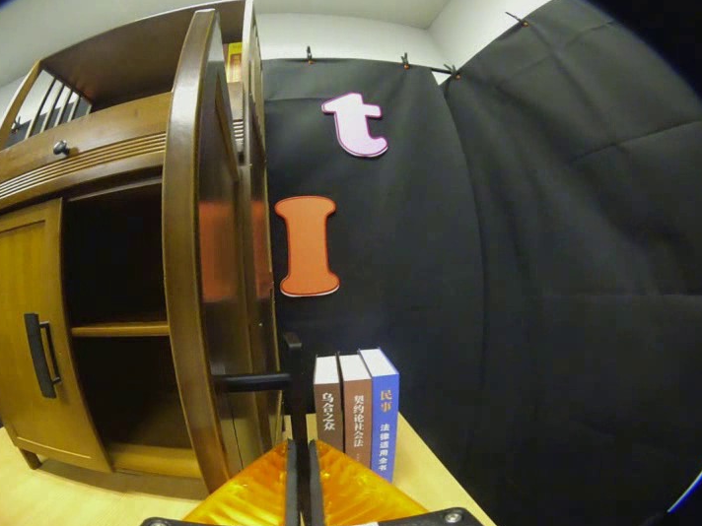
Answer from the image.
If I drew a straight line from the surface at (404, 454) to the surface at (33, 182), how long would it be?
94.4 centimetres.
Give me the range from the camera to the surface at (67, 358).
31.4 centimetres.
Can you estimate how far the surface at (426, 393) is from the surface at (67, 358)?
100.2 centimetres.
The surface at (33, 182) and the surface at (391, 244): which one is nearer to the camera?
The surface at (33, 182).
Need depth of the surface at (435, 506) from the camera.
37.1 centimetres.
